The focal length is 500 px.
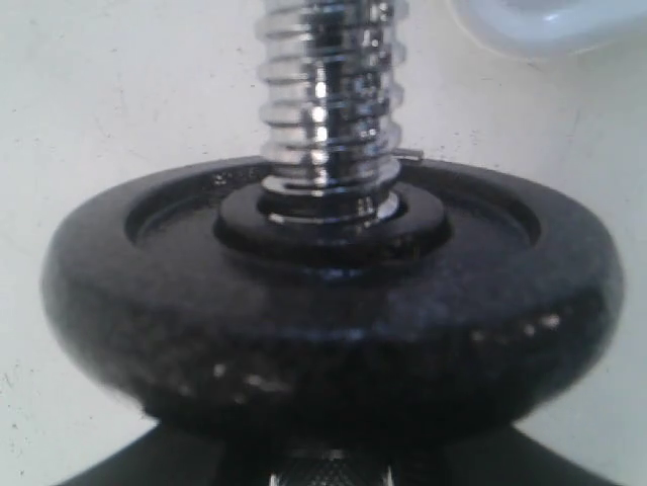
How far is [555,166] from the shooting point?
0.570 ft

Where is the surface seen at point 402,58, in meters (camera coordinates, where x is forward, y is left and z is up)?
(0.175, -0.028, 0.057)

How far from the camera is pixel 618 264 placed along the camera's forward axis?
6.60 inches

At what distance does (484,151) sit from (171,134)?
4.48 inches

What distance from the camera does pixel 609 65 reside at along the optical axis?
0.558ft

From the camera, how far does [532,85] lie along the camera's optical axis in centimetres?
17.4

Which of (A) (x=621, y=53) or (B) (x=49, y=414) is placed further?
(B) (x=49, y=414)

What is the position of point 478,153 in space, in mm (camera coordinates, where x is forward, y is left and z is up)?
(176, -55, 24)

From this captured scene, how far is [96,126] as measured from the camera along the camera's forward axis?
0.187 m

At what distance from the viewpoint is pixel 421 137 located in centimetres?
17.8

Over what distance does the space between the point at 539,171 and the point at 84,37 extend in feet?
0.572

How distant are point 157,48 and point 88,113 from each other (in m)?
0.036

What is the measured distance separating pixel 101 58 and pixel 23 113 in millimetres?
38

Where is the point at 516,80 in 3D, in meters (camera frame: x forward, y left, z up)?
(0.175, -0.068, 0.049)

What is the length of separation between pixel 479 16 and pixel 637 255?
96 millimetres

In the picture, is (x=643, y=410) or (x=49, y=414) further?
(x=49, y=414)

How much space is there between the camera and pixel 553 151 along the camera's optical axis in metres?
0.174

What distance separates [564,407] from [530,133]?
0.313 ft

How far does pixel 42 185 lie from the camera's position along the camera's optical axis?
190 mm

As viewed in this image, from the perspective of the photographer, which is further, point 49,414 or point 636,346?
point 49,414

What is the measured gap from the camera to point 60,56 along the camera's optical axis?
19.2 centimetres
